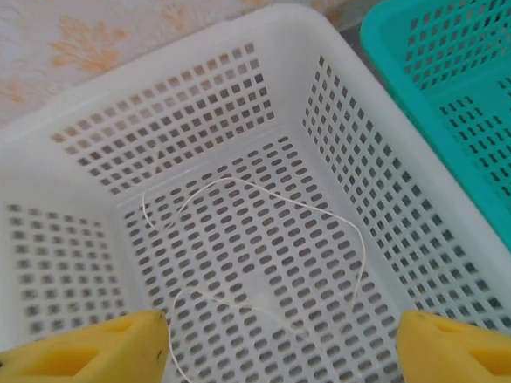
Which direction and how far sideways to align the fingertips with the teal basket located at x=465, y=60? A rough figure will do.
166 mm right

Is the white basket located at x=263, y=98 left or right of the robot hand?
left

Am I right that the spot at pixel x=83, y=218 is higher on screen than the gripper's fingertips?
yes

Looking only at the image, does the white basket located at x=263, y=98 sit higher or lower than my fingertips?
higher

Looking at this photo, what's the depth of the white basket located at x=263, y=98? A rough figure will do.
295 mm

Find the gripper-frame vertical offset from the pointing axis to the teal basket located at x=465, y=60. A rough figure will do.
50 mm up

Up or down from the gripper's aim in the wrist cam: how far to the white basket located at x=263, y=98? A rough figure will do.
21 mm up

